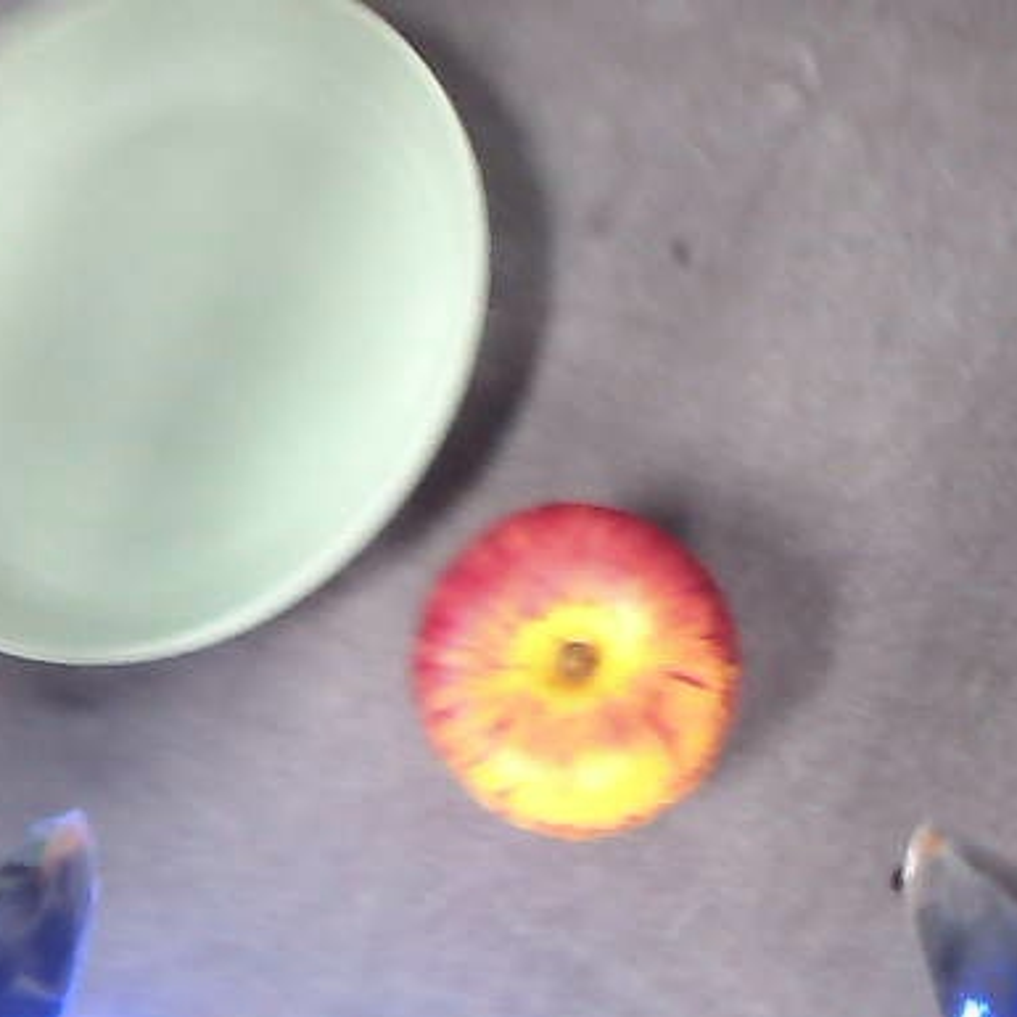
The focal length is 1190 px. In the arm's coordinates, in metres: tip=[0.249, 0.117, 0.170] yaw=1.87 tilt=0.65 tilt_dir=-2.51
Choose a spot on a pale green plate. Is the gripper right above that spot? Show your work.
Pale green plate: at (157, 276)
Where the gripper would land: (661, 895)
Gap right in the image: about -0.144 m
Gap up in the image: about 0.175 m
Image right, in the arm's axes = (cos(yaw), sin(yaw)) = (cos(1.87), sin(1.87)) = (-0.295, 0.956)
Image up, in the arm's axes = (-sin(yaw), cos(yaw)) = (-0.956, -0.295)
Move = gap right * image right + gap up * image up = -0.144 * (-0.295, 0.956) + 0.175 * (-0.956, -0.295) = (-0.125, -0.189) m
Goal = tip + move = (0.249, 0.117) + (-0.125, -0.189) = (0.124, -0.072) m
Distance to move = sqrt((-0.125)^2 + (-0.189)^2) = 0.227 m
Lined up (within 0.02 m)? 0.227 >= 0.02, so no
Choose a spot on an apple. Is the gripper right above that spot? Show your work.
Apple: at (579, 659)
Where the gripper would land: (661, 895)
Gap right in the image: about -0.008 m
Gap up in the image: about 0.044 m
Image right, in the arm's axes = (cos(yaw), sin(yaw)) = (cos(1.87), sin(1.87)) = (-0.295, 0.956)
Image up, in the arm's axes = (-sin(yaw), cos(yaw)) = (-0.956, -0.295)
Move = gap right * image right + gap up * image up = -0.008 * (-0.295, 0.956) + 0.044 * (-0.956, -0.295) = (-0.040, -0.021) m
Goal = tip + move = (0.249, 0.117) + (-0.040, -0.021) = (0.209, 0.096) m
Distance to move = sqrt((-0.040)^2 + (-0.021)^2) = 0.045 m
Lined up (within 0.02 m)? 0.045 >= 0.02, so no
